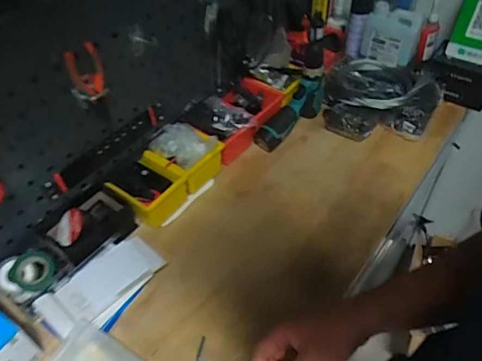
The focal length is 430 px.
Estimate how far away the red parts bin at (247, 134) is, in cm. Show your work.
Edge pixels: (280, 91), (221, 163)
True span ≈ 20.3 cm
Apparent span = √((280 - 221)² + (163 - 91)²) = 93 px
Depth = focal length × true span / apparent span = 430 × 20.3 / 93 = 93.9 cm
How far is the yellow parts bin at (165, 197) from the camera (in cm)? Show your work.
Edge pixels: (123, 164), (173, 214)
True span ≈ 13.6 cm
Apparent span = √((173 - 123)² + (214 - 164)²) = 71 px
Depth = focal length × true span / apparent span = 430 × 13.6 / 71 = 82.4 cm
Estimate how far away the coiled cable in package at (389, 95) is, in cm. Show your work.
Edge pixels: (324, 98), (442, 98)
True span ≈ 26.4 cm
Apparent span = 442 - 324 = 118 px
Depth = focal length × true span / apparent span = 430 × 26.4 / 118 = 96.2 cm
